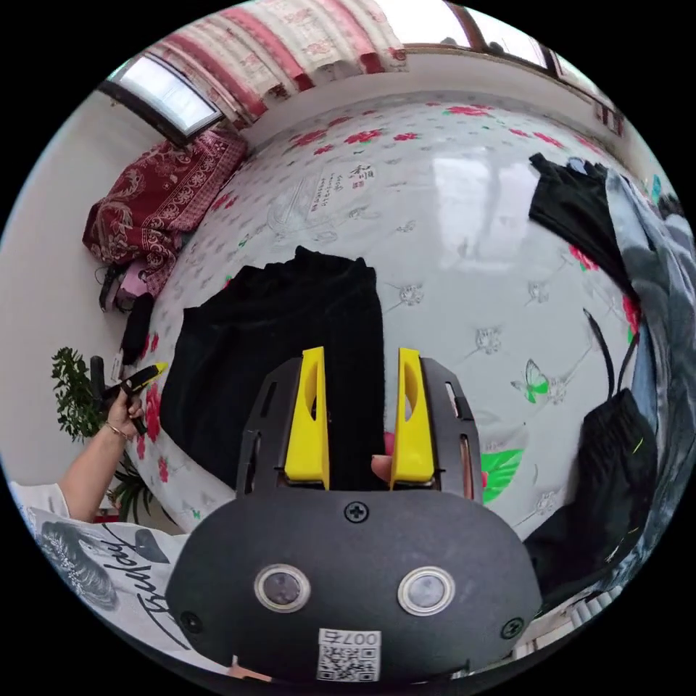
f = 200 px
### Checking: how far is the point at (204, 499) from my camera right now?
351 mm

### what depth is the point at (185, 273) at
697 mm

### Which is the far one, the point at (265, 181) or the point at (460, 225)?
The point at (265, 181)

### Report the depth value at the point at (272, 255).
463 mm

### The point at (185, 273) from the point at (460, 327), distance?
1047 mm

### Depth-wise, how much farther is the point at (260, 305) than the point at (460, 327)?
128 mm

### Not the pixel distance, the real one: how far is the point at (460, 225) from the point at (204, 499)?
833 mm

